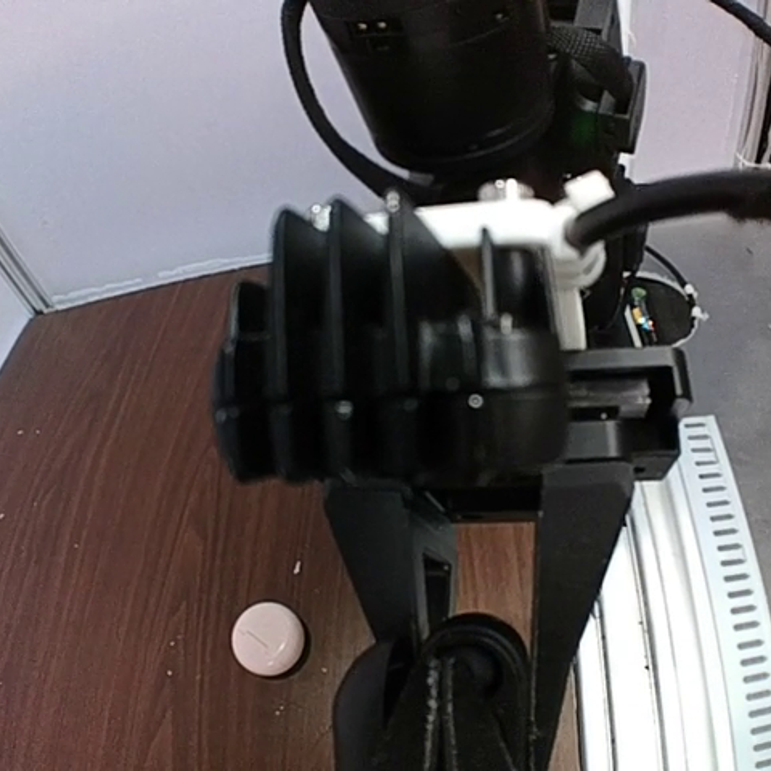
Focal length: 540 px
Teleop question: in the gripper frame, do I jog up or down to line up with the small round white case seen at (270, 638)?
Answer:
down
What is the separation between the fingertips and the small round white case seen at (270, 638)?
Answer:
10.2 inches
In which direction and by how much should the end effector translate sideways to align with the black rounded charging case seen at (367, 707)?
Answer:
left 0.6 inches
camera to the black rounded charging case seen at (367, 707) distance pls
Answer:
3.6 inches
